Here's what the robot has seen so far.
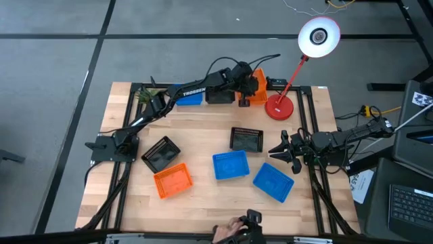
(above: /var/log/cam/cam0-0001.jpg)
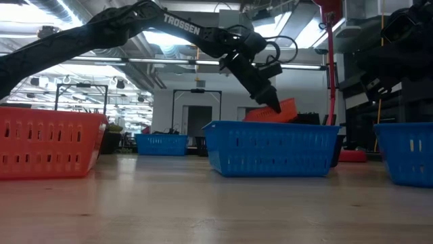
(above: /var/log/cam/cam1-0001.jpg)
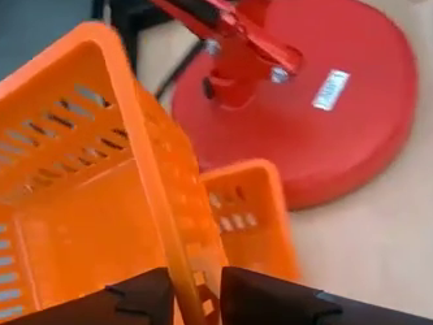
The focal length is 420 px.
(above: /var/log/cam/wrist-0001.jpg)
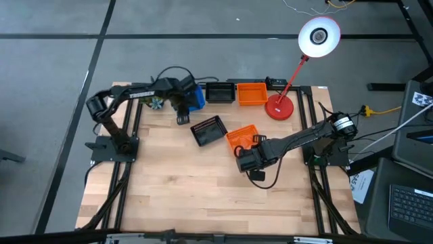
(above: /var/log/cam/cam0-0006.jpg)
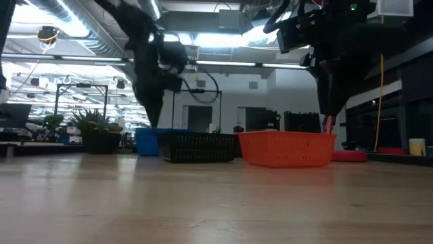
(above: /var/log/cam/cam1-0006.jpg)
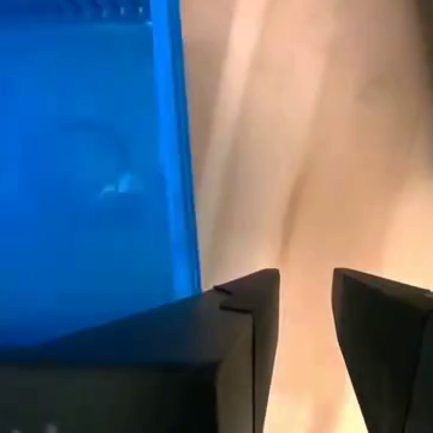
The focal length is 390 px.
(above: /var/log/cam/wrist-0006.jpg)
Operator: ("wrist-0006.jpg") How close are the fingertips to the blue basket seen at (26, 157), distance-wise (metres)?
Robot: 0.155
